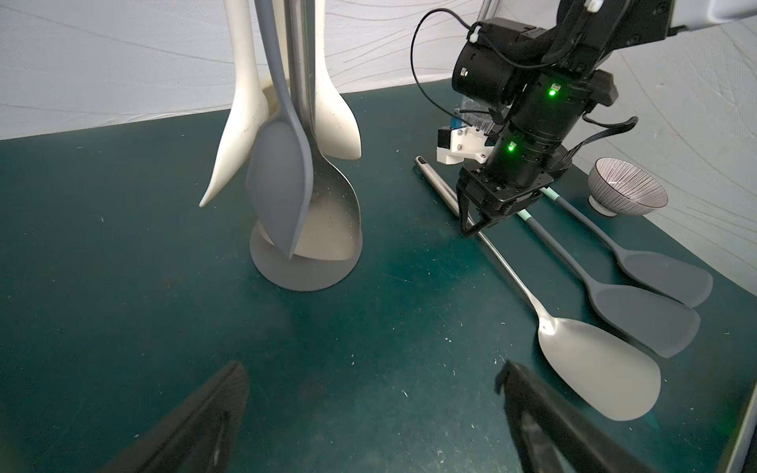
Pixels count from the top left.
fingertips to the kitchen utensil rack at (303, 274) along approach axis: 187 millimetres
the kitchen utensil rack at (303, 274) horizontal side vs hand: left
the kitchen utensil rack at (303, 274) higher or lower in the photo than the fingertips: higher
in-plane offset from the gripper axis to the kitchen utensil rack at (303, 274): 81 millimetres left and 95 millimetres down
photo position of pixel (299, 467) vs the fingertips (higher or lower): lower
